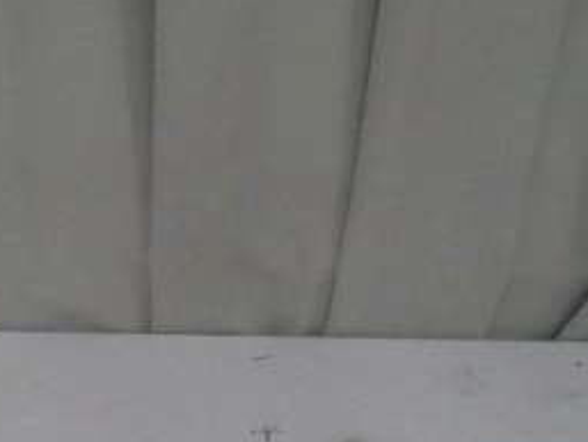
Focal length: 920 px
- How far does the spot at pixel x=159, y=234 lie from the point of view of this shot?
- ~23 inches
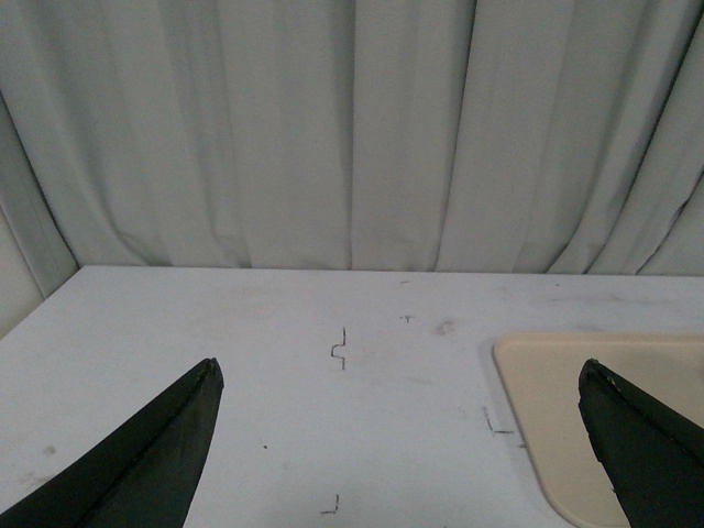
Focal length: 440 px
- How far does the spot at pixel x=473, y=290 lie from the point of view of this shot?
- ~23 inches
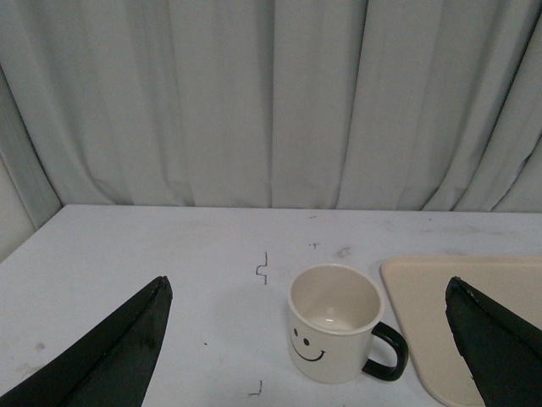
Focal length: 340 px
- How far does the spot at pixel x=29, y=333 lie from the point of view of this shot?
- ~16 inches
